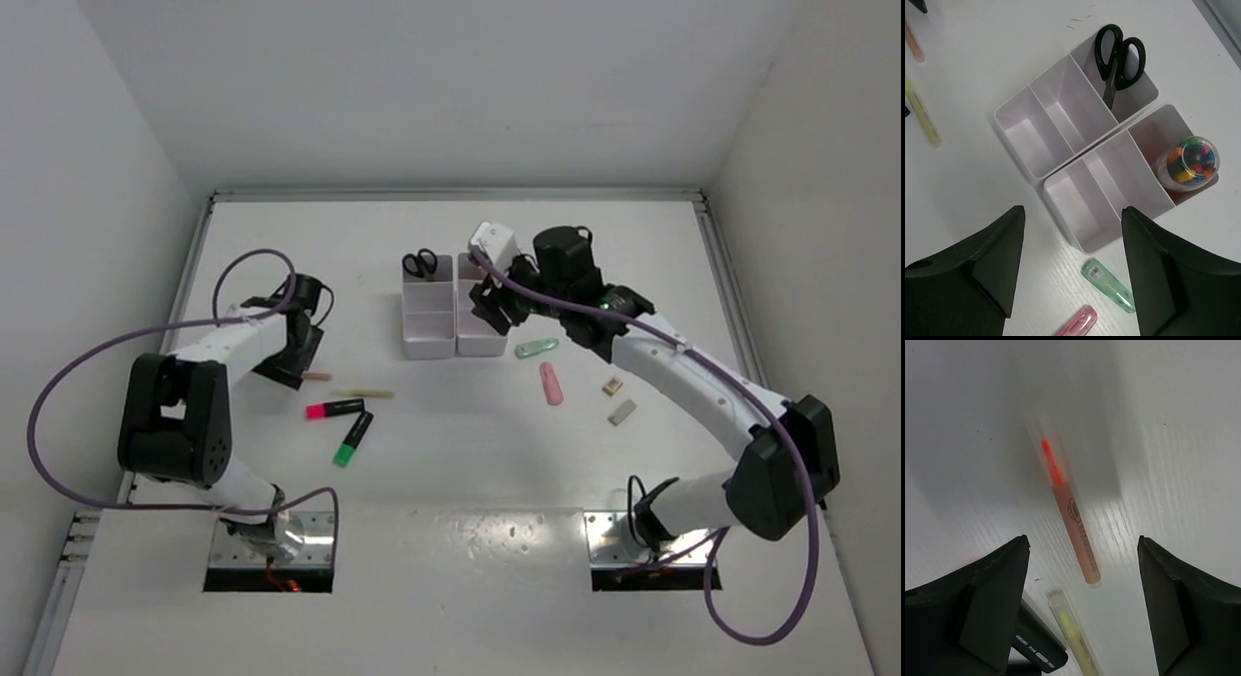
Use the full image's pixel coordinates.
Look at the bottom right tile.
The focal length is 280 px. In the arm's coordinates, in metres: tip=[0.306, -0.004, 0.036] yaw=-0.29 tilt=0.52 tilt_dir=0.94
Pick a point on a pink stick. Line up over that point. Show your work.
Pink stick: pixel (1071, 515)
Going straight down, the gripper lands at: (1075, 520)
Error right in the picture: about -0.002 m
Error up in the picture: about 0.005 m
Picture right, in the arm's axes = (cos(yaw), sin(yaw)) = (cos(-0.29), sin(-0.29)) = (0.958, -0.286)
Picture up, in the arm's axes = (-sin(yaw), cos(yaw)) = (0.286, 0.958)
Move = error right * picture right + error up * picture up = -0.002 * (0.958, -0.286) + 0.005 * (0.286, 0.958) = (0.000, 0.005) m
Goal = tip + move = (0.306, -0.004) + (0.000, 0.005) = (0.306, 0.001) m
Distance to move = sqrt(0.000^2 + 0.005^2) = 0.005 m
Lined up before the move (within 0.02 m)? 0.005 < 0.02, so yes
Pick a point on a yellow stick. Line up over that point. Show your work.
Yellow stick: pixel (1071, 634)
Going straight down, the gripper lands at: (1075, 520)
Error right in the picture: about -0.006 m
Error up in the picture: about -0.096 m
Picture right, in the arm's axes = (cos(yaw), sin(yaw)) = (cos(-0.29), sin(-0.29)) = (0.958, -0.286)
Picture up, in the arm's axes = (-sin(yaw), cos(yaw)) = (0.286, 0.958)
Move = error right * picture right + error up * picture up = -0.006 * (0.958, -0.286) + (-0.096) * (0.286, 0.958) = (-0.033, -0.090) m
Goal = tip + move = (0.306, -0.004) + (-0.033, -0.090) = (0.273, -0.094) m
Distance to move = sqrt((-0.033)^2 + (-0.090)^2) = 0.096 m
Lined up before the move (within 0.02 m)? 0.096 >= 0.02, so no
